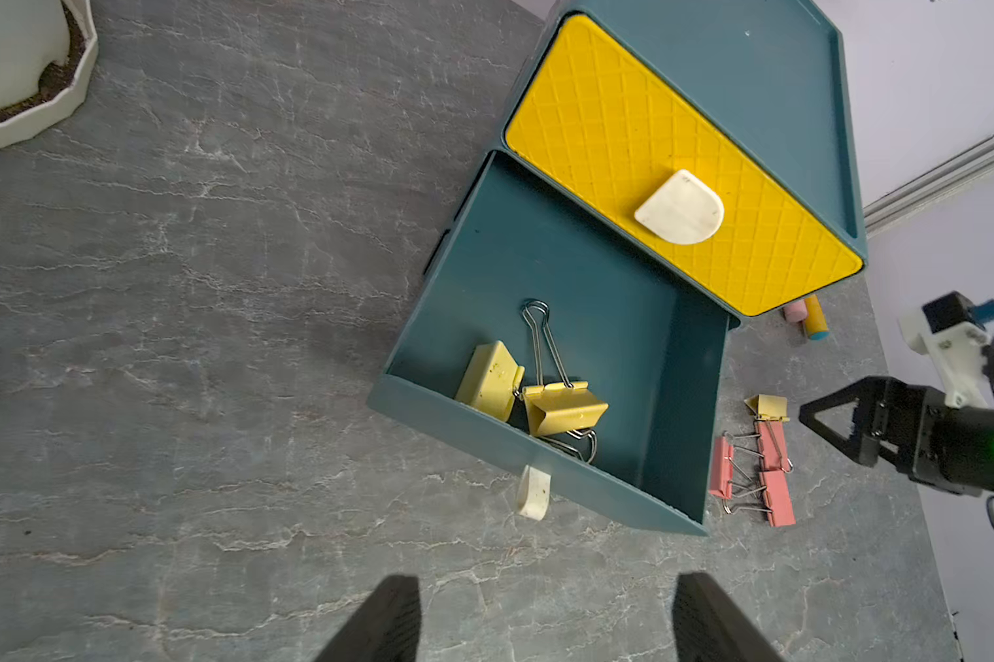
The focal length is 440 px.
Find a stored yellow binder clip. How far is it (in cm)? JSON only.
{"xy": [562, 408], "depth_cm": 26.4}
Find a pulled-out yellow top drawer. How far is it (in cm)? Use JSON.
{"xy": [601, 125], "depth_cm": 19.6}
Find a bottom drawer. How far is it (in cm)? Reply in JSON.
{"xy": [641, 329], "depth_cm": 32.6}
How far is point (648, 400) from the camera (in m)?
0.314
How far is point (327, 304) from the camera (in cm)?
30.5
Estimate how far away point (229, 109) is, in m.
0.312
